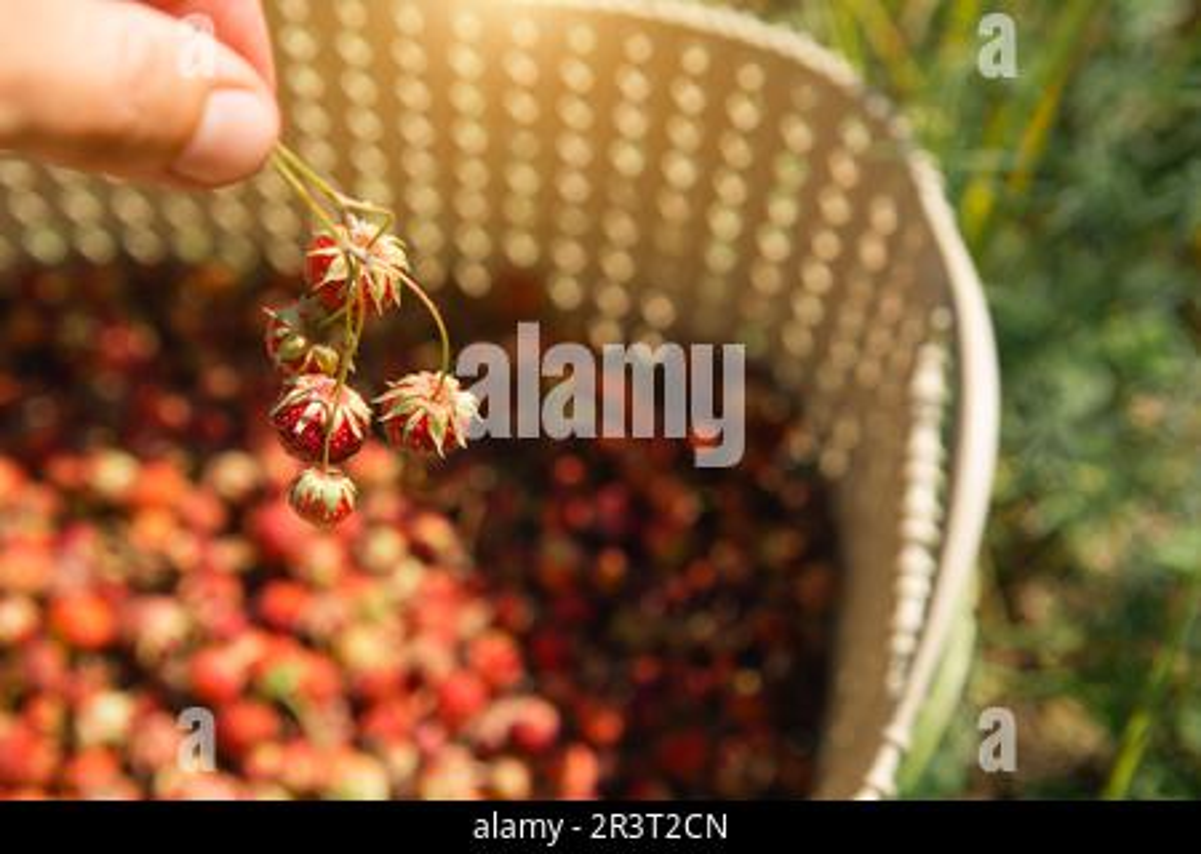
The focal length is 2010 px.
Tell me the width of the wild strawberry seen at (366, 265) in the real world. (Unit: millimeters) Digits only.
14

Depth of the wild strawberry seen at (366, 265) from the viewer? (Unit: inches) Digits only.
10.6

